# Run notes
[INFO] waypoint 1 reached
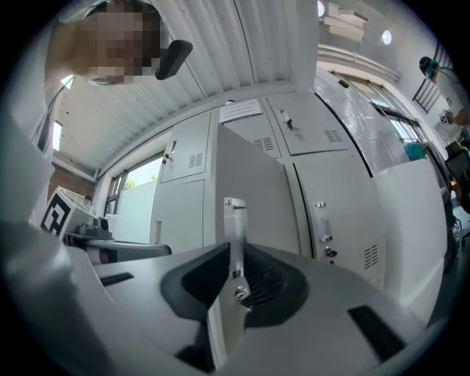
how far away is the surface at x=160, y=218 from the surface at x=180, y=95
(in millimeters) About 1764 millimeters apart.
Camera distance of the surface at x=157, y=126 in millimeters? Looks like 1454 millimeters.
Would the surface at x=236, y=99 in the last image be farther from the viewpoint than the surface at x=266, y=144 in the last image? yes
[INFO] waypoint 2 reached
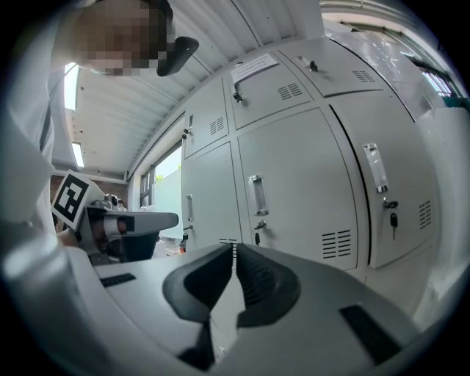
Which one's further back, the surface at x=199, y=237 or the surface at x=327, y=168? The surface at x=199, y=237, by depth.
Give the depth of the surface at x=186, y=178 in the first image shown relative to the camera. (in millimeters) Maybe 443 millimeters.
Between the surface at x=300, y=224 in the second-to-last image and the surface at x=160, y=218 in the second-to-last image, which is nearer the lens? That's the surface at x=300, y=224 in the second-to-last image.
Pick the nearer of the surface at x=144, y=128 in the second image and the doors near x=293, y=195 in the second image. That's the doors near x=293, y=195 in the second image.
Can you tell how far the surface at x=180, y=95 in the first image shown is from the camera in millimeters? Approximately 1230 millimeters.
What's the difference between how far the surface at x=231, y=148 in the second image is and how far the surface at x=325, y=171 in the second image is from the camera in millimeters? The surface at x=231, y=148 in the second image sits 145 millimeters further back.
